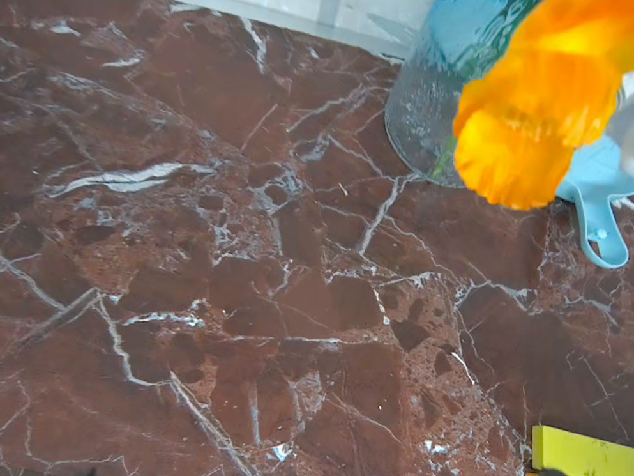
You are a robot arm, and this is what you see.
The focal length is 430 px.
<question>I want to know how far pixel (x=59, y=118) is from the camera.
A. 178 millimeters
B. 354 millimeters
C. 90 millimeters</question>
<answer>B.</answer>
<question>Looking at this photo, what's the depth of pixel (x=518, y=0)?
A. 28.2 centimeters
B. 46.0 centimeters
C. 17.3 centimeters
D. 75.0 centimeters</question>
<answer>A.</answer>
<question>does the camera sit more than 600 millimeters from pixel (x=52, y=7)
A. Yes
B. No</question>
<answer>B.</answer>
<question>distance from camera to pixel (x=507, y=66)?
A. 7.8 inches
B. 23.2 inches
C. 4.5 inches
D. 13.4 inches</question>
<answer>C.</answer>
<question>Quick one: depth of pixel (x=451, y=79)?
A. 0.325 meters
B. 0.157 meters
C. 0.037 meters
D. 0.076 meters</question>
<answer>A.</answer>
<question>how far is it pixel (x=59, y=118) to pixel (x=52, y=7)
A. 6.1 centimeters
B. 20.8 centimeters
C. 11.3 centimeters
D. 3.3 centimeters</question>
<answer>C.</answer>
